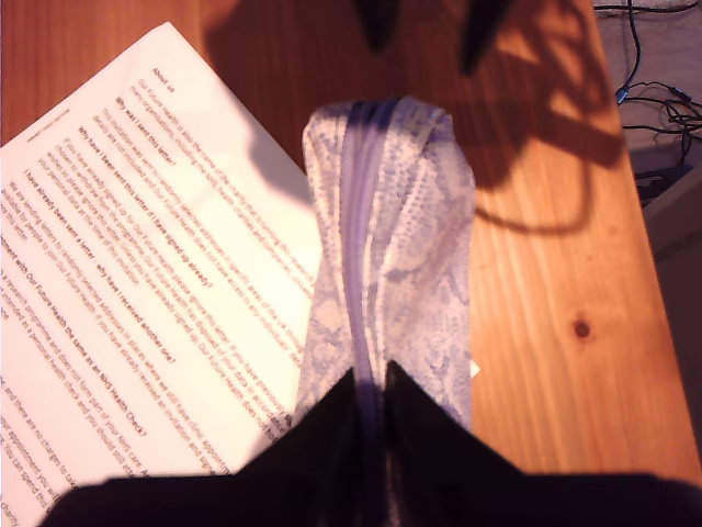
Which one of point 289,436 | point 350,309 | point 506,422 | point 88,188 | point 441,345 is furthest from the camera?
point 88,188

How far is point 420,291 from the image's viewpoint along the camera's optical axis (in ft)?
0.46

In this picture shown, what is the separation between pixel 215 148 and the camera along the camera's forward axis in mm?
220

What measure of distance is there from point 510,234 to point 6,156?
0.739 ft

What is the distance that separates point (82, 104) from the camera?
226 millimetres

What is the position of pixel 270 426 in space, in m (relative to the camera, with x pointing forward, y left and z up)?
(0.198, 0.035, -0.063)

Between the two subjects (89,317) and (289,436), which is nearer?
(289,436)

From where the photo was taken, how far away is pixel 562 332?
7.90 inches

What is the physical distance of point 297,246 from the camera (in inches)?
8.29

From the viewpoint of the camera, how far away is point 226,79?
0.741ft

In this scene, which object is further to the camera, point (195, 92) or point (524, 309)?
point (195, 92)

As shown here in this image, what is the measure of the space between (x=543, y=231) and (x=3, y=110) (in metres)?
0.25

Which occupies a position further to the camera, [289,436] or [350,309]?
[350,309]

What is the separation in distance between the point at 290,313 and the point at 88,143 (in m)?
0.12

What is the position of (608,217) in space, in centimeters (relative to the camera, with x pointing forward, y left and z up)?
(20.8, -10.4, 2.1)

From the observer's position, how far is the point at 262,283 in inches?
8.20

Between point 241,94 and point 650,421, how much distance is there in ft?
0.71

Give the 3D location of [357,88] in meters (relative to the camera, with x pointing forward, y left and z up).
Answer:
(0.223, 0.001, 0.081)

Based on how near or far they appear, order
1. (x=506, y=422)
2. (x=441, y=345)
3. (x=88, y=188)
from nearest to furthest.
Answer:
1. (x=441, y=345)
2. (x=506, y=422)
3. (x=88, y=188)

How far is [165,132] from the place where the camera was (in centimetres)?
22.2

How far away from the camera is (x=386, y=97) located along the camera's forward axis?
0.22 metres

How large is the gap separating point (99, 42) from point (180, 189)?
83 millimetres

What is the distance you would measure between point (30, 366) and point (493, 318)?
192 millimetres
